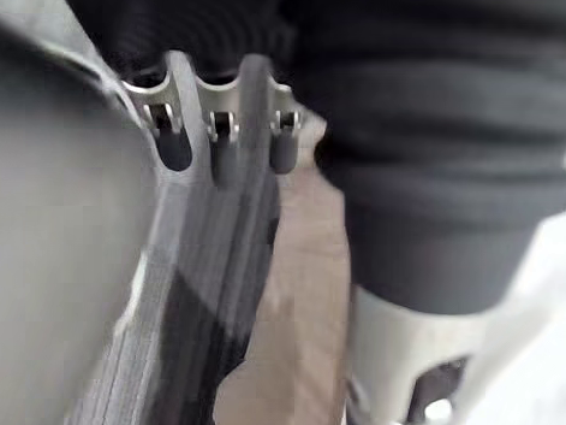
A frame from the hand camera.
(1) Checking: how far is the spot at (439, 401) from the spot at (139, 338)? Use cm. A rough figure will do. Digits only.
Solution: 54
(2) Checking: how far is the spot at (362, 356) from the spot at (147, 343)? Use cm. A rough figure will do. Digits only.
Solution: 54
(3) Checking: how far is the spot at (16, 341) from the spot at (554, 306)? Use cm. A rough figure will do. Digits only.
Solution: 20
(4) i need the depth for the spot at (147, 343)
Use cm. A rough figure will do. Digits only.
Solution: 54
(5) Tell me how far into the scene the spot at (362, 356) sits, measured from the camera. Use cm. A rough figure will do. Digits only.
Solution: 8
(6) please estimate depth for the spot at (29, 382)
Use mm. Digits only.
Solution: 92
